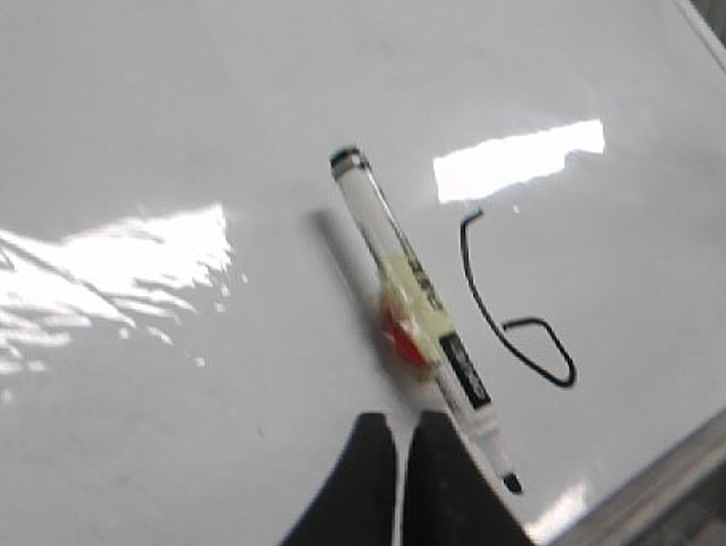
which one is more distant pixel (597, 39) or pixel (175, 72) pixel (597, 39)
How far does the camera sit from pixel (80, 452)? 23.4 centimetres
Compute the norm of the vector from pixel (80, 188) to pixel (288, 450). 11.3 centimetres
